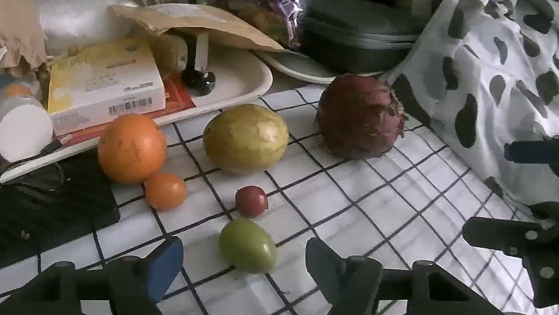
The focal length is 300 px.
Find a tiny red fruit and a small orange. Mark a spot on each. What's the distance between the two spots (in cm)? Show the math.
Tiny red fruit: pixel (251, 202), depth ≈ 20.3 cm
Small orange: pixel (165, 191), depth ≈ 19.9 cm
Difference in the image plane ≈ 5.8 cm
Depth difference = 20.3 − 19.9 = 0.4 cm
Straight-line distance = √(difference in the image plane² + depth difference²) = √(5.8² + 0.4²) = 5.8 cm
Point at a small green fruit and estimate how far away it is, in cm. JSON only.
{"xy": [247, 245], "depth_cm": 17.2}
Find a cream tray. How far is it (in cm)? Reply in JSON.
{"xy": [247, 85], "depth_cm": 31.0}
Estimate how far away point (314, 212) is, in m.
0.220
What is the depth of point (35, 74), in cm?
22.9
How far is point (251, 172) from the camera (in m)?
0.220
